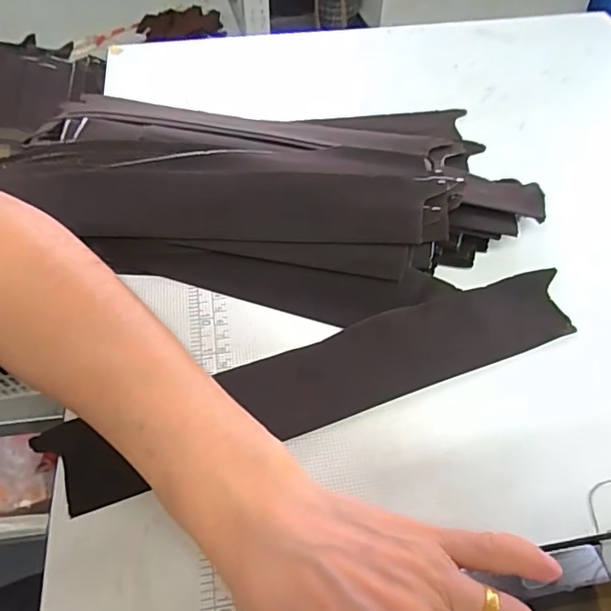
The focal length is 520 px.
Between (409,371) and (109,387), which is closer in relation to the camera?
(109,387)

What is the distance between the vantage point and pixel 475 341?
30.1 cm

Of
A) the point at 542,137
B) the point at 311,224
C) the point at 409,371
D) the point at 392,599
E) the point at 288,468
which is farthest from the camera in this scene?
the point at 542,137

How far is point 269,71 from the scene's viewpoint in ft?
1.853

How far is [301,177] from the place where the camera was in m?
0.340

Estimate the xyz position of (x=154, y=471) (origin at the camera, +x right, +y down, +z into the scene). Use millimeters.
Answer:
(-61, 67, 209)

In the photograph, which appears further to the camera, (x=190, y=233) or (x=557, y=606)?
(x=190, y=233)

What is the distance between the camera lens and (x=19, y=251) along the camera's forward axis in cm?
23.4

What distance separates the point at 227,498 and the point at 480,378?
0.519ft

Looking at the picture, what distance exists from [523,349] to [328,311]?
0.374 ft

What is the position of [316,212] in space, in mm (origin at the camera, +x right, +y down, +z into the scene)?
(7, -59, 330)

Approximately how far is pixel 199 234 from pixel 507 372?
203 mm

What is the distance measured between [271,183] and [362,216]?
0.065 meters

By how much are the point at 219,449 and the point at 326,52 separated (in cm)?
47.8

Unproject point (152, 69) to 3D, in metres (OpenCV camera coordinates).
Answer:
(-0.161, -0.249, 0.549)

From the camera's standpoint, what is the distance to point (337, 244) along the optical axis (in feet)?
1.060

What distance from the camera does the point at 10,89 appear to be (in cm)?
67.4

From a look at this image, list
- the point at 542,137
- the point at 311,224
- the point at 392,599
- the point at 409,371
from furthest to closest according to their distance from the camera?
the point at 542,137
the point at 311,224
the point at 409,371
the point at 392,599

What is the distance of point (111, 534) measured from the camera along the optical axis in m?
0.238

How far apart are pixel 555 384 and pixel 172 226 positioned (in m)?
0.247

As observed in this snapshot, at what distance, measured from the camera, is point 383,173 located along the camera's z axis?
1.109 feet

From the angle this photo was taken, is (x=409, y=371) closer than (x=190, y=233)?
Yes

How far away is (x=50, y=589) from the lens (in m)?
0.223
